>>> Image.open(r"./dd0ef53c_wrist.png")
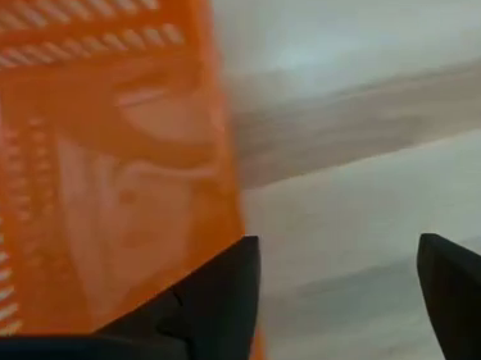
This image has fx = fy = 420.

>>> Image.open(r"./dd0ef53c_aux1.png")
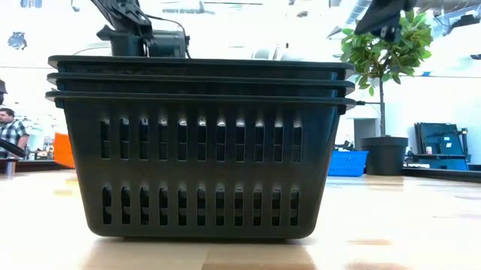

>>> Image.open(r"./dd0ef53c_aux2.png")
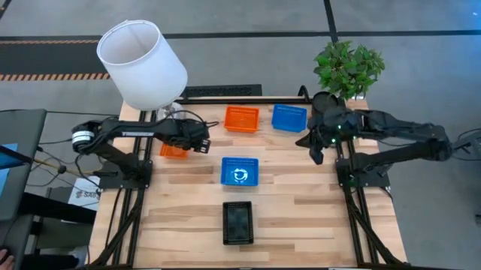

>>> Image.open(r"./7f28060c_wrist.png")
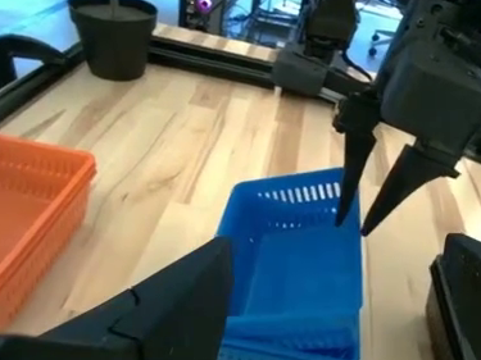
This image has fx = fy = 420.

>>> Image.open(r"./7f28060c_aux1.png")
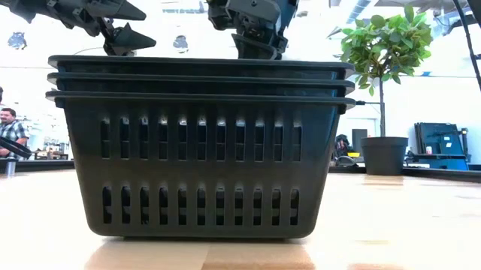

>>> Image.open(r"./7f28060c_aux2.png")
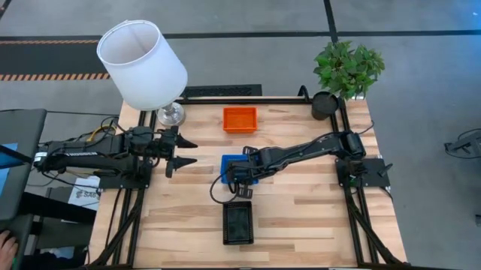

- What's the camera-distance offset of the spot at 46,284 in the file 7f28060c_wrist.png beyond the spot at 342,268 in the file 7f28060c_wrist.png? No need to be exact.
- 57 millimetres.
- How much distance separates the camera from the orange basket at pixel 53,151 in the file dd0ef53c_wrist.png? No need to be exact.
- 183 millimetres.
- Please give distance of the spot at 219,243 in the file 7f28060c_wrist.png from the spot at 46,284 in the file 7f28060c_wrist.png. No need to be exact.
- 314 millimetres.
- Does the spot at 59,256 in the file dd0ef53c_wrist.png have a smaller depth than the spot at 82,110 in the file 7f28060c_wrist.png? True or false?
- True.
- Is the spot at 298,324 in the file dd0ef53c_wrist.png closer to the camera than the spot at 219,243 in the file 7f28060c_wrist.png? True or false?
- False.
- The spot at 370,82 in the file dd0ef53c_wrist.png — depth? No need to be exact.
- 165 millimetres.
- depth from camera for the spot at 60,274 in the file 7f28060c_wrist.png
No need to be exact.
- 377 millimetres.
